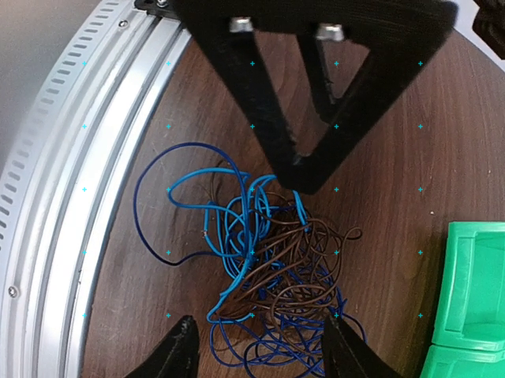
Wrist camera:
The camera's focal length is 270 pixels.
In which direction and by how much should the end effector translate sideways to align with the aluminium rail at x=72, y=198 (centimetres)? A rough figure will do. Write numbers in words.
fifteen centimetres to the left
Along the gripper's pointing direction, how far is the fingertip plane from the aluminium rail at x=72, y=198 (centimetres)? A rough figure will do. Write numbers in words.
ten centimetres
